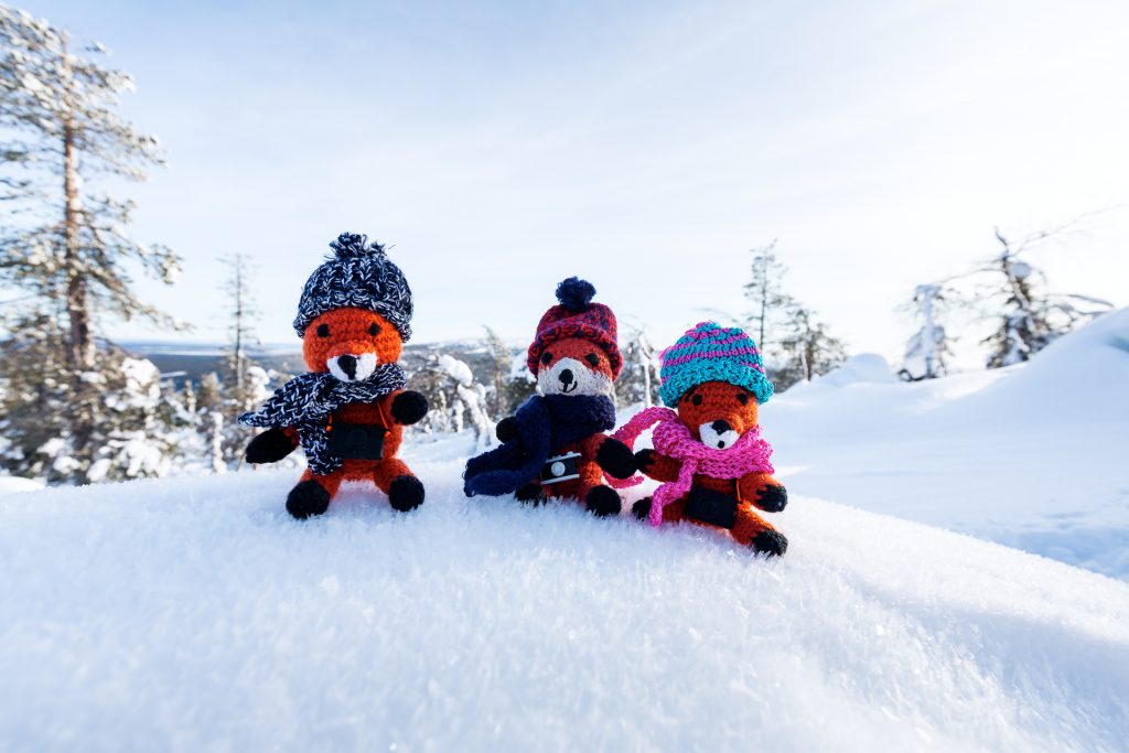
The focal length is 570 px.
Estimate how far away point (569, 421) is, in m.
0.317
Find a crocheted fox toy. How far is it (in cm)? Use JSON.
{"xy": [345, 384], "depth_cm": 29.2}
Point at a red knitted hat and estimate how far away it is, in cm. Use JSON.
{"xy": [577, 323], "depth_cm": 33.2}
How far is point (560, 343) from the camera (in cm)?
32.9
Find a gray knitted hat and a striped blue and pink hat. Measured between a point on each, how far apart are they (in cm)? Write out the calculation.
Gray knitted hat: at (357, 284), depth: about 29.9 cm
Striped blue and pink hat: at (712, 363), depth: about 30.8 cm
Offset across the image: about 19.3 cm
Depth offset = 30.8 - 29.9 = 0.9 cm
Distance = sqrt(offset across the image^2 + depth offset^2) = sqrt(19.3^2 + 0.9^2) = 19.3 cm
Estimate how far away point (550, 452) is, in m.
0.317
